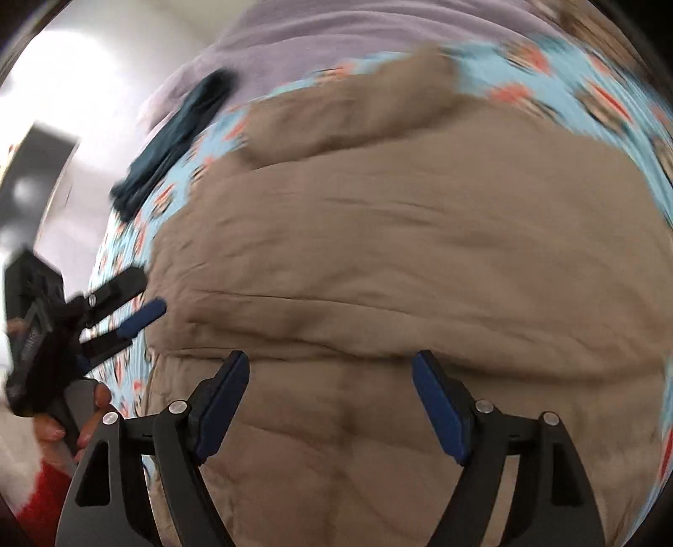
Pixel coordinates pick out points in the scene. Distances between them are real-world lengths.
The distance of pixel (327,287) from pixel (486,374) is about 10.4 cm.
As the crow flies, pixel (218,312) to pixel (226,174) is 13.9 cm.
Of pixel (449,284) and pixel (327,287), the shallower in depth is pixel (449,284).
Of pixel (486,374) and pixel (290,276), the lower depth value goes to pixel (486,374).
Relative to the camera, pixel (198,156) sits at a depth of 32.8 cm.
